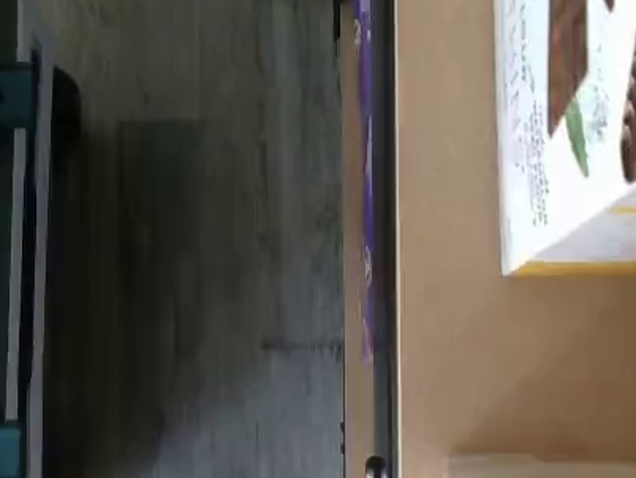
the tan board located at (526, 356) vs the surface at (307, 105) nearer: the tan board located at (526, 356)
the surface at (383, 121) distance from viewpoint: 12.2 inches
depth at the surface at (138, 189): 41.1 inches
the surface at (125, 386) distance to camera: 39.6 inches
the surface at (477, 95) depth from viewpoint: 10.9 inches
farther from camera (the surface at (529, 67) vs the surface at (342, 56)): the surface at (342, 56)
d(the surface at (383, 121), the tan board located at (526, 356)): 3.7 inches
